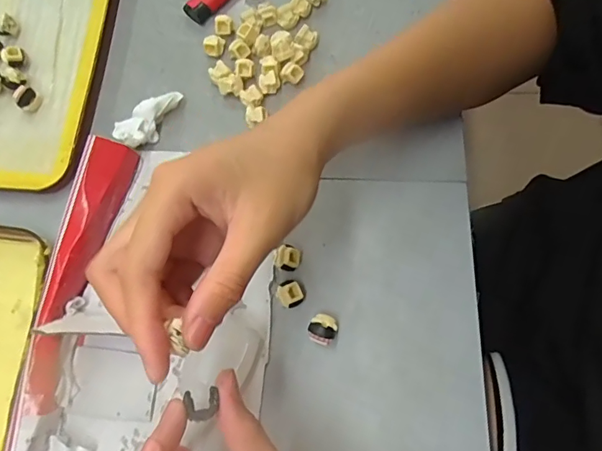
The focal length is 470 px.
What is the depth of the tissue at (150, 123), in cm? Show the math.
Endpoints: (123, 144), (181, 93)
Physical size ≈ 5.4 cm
Size in pixels = sqrt((181 - 123)^2 + (144 - 93)^2) = 77 px
Depth = focal length * physical size / size in pixels = 470 * 5.4 / 77 = 33.0 cm
